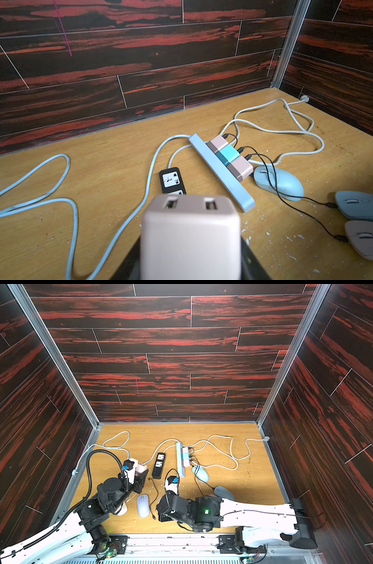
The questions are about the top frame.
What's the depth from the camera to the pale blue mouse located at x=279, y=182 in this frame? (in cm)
34.1 centimeters
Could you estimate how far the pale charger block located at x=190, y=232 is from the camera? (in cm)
6.2 centimeters
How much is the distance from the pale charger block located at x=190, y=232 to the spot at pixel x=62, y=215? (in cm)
38.9 centimeters
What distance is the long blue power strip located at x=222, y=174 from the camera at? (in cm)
34.3 centimeters
